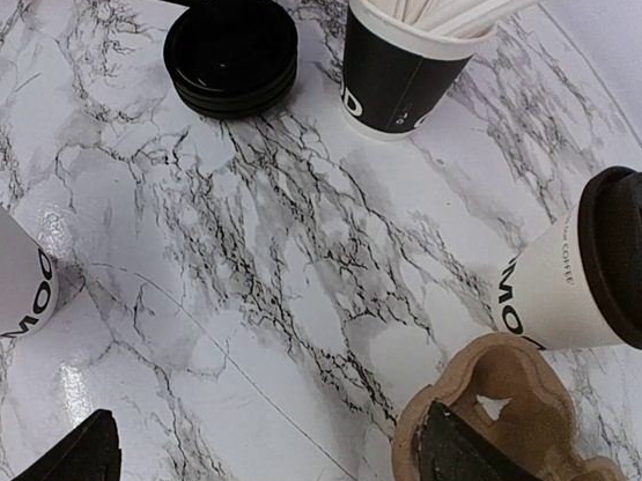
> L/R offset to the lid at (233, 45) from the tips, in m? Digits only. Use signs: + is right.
-0.023
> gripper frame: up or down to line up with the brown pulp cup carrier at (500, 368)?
down
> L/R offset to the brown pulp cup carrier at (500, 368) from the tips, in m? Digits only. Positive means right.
0.128
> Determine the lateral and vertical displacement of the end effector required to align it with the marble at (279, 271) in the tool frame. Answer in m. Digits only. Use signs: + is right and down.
0.008, 0.036
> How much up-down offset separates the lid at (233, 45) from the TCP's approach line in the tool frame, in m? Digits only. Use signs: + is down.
-0.093
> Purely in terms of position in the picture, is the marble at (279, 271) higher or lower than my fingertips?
higher
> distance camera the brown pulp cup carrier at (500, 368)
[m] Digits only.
0.184
